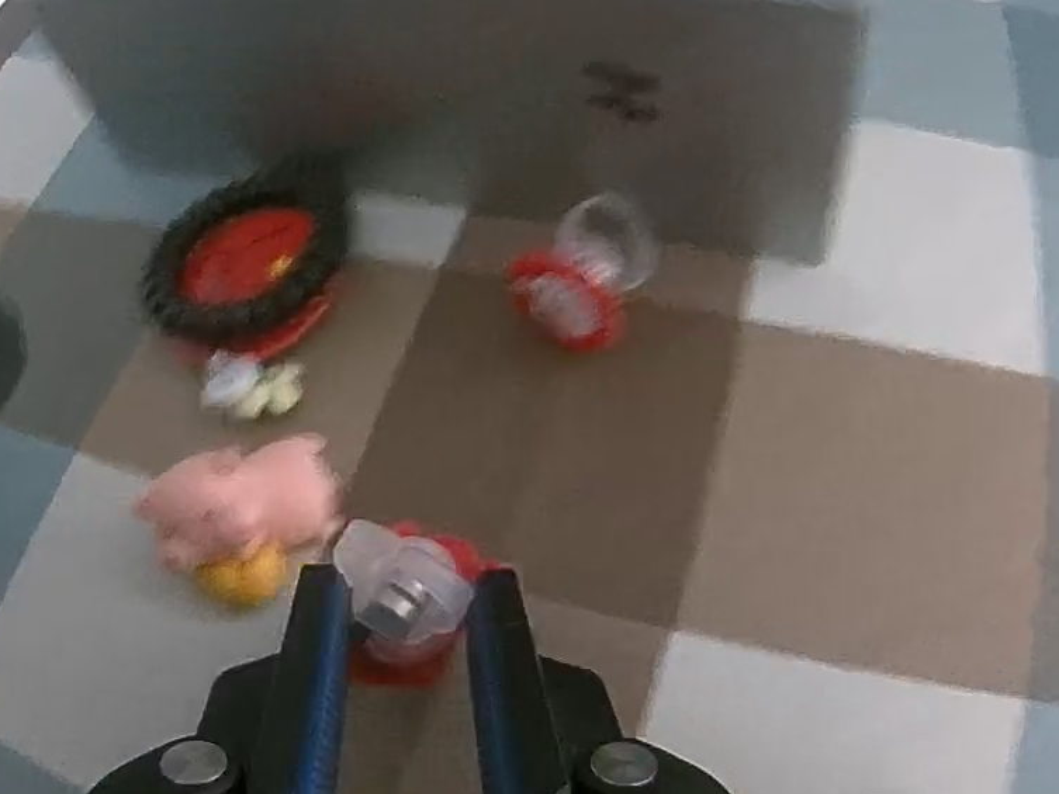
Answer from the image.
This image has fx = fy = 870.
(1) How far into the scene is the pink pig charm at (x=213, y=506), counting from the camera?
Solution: 14.0 cm
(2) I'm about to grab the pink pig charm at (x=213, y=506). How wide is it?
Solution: 1.8 cm
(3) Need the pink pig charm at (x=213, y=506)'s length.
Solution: 3.4 cm
